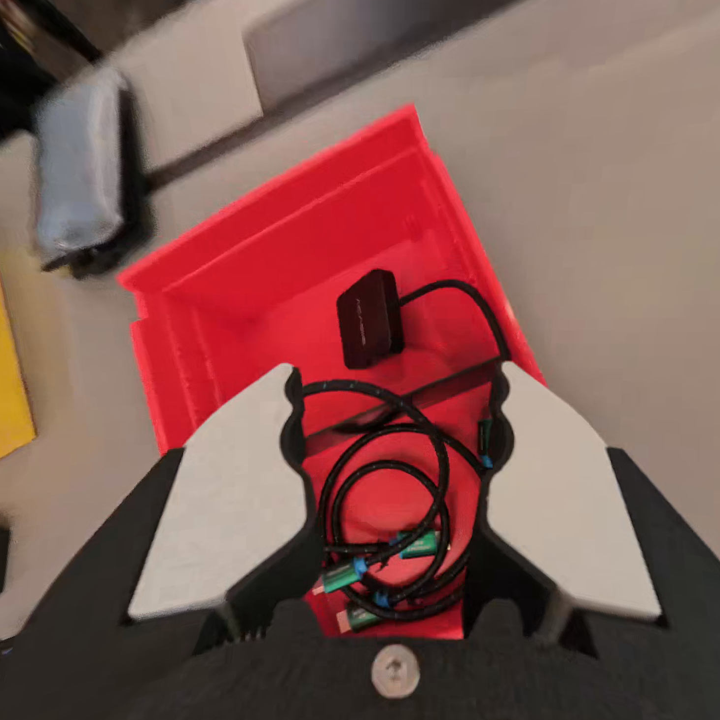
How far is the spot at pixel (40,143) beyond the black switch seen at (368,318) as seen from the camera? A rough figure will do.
The spot at pixel (40,143) is farther from the camera than the black switch seen at (368,318) by 17 centimeters.
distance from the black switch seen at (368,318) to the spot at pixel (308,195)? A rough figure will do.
The distance of the black switch seen at (368,318) from the spot at pixel (308,195) is about 9 centimeters.
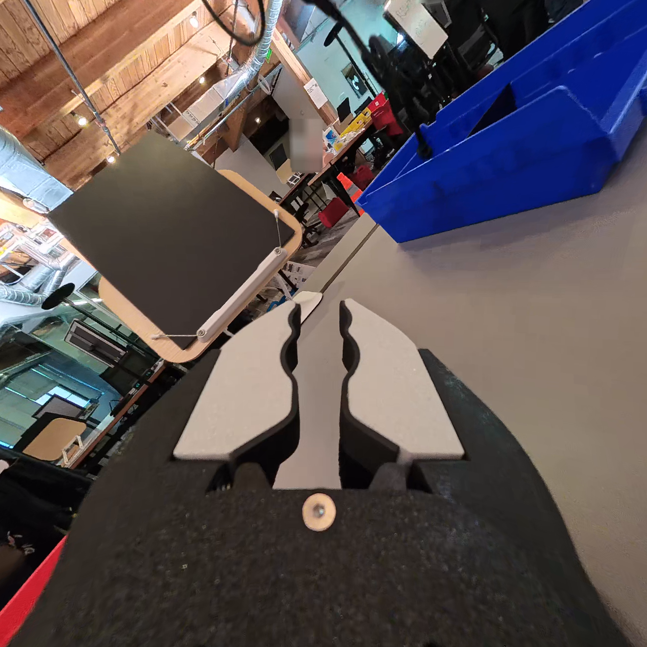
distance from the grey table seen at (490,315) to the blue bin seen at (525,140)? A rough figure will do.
The distance of the grey table seen at (490,315) from the blue bin seen at (525,140) is about 15 centimeters.
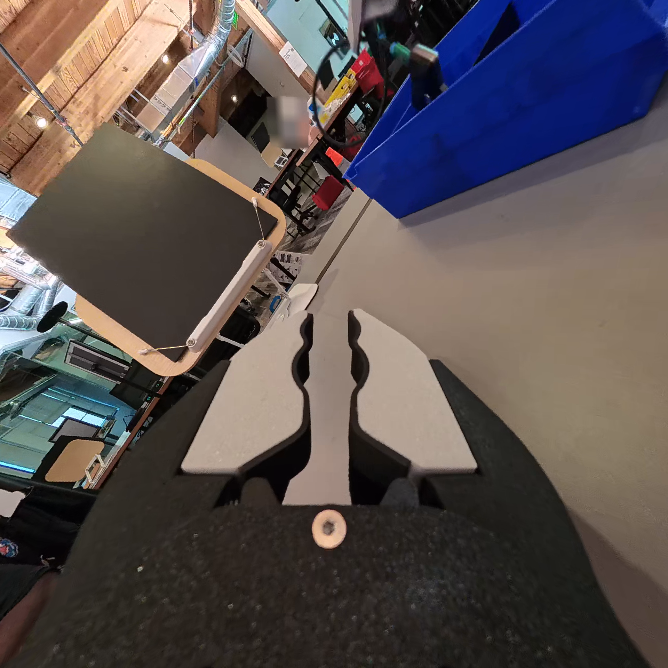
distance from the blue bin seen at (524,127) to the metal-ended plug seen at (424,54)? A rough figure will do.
The distance of the blue bin seen at (524,127) from the metal-ended plug seen at (424,54) is about 17 centimeters.
